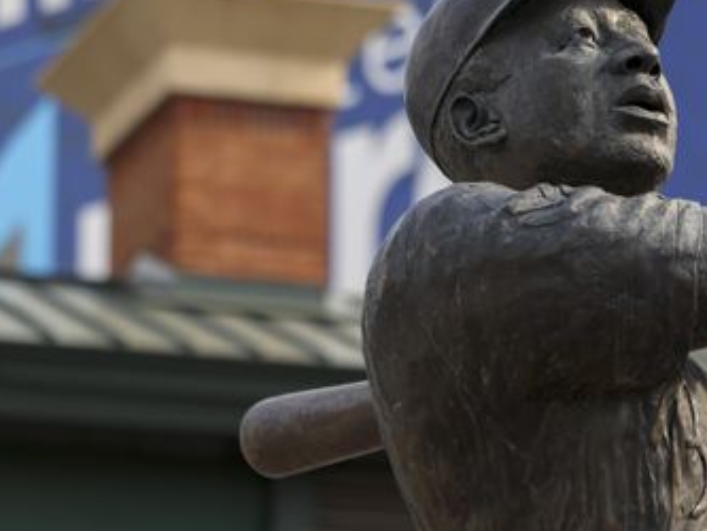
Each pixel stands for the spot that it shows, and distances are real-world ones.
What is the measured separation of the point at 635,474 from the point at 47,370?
38.7 feet

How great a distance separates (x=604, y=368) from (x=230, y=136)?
14740mm

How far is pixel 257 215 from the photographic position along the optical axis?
1990 centimetres

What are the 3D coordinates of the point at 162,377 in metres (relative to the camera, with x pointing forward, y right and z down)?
(17.18, -0.78, 0.45)

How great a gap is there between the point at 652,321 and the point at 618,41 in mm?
496

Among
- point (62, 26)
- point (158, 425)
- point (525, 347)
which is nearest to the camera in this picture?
point (525, 347)

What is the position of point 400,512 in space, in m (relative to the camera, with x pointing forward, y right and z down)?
(17.75, 0.20, 1.04)

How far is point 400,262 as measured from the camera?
5514 mm

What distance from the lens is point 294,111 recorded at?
20168mm

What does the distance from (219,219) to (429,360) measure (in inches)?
569

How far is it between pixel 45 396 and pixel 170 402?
1.68 feet

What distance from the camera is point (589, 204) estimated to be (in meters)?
5.39

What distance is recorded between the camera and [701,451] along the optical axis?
5.47m

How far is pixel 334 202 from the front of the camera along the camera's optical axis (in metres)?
31.5

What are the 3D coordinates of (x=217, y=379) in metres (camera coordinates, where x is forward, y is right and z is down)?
(17.23, -0.55, 0.46)

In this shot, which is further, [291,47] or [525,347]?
[291,47]

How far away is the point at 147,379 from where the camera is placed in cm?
1716

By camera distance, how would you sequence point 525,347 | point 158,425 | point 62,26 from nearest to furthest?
point 525,347, point 158,425, point 62,26

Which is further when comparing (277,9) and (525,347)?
(277,9)

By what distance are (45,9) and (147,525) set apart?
1854 centimetres

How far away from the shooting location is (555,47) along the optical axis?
222 inches

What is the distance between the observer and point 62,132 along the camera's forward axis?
34247 mm

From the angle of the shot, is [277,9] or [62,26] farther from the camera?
[62,26]
